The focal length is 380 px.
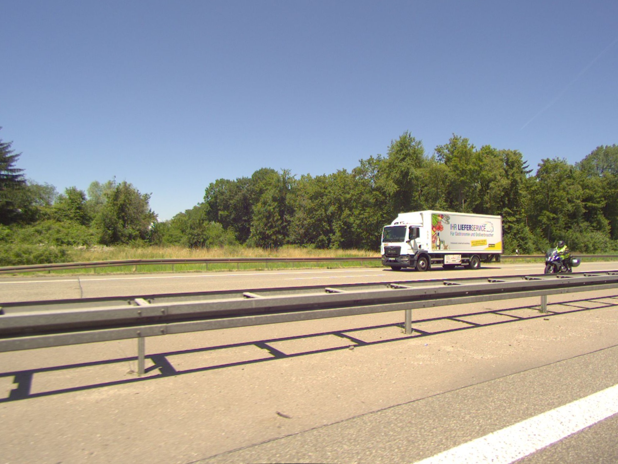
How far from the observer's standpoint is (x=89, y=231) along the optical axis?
49.0 m

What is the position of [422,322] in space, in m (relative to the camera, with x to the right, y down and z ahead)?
(1.97, 1.51, 6.67)

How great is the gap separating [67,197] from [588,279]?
2435 inches

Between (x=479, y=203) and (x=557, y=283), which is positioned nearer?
(x=557, y=283)

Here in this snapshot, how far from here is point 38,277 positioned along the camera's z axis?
1525 cm

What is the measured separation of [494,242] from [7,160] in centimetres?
5254

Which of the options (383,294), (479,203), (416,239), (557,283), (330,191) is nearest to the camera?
(383,294)

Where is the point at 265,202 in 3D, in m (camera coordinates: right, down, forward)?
(-8.33, -5.35, 72.46)

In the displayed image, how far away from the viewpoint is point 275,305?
14.8 feet

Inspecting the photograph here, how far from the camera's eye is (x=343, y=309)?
4.96 metres

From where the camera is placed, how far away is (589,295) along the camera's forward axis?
10206 mm

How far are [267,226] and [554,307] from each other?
65533 mm

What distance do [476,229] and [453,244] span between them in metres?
2.54

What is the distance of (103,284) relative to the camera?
502 inches

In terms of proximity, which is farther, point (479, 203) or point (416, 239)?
point (479, 203)

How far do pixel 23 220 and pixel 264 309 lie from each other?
61.4 meters

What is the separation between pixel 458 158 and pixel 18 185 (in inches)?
2420

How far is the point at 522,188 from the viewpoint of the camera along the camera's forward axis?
70.2m

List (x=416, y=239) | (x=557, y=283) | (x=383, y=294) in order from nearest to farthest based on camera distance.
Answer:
(x=383, y=294), (x=557, y=283), (x=416, y=239)

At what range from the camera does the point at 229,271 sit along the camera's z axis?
19.6 metres

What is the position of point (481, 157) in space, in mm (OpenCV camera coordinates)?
(25472, -10566, 57032)

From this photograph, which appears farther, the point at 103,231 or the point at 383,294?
the point at 103,231

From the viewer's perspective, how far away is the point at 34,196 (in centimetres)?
5381
